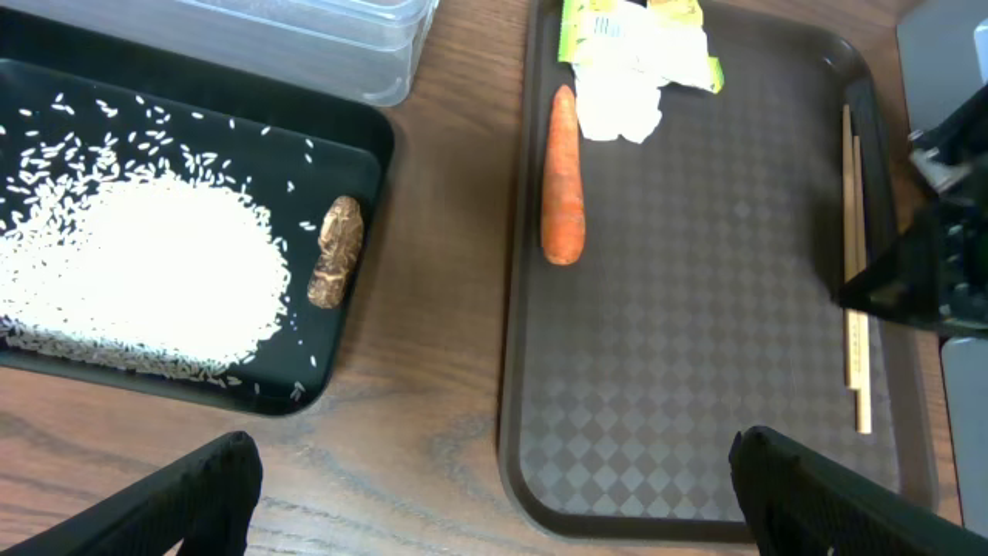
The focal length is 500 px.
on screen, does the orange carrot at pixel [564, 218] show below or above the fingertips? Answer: above
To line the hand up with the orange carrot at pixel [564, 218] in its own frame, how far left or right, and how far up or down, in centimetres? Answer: 4.2 centimetres right, 3.3 centimetres down
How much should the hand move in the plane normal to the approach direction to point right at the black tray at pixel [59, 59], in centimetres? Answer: 27.4 centimetres left, 5.8 centimetres up
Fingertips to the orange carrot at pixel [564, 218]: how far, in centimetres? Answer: 23.7 centimetres
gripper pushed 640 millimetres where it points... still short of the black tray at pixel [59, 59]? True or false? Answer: false
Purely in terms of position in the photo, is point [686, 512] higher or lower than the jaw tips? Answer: lower
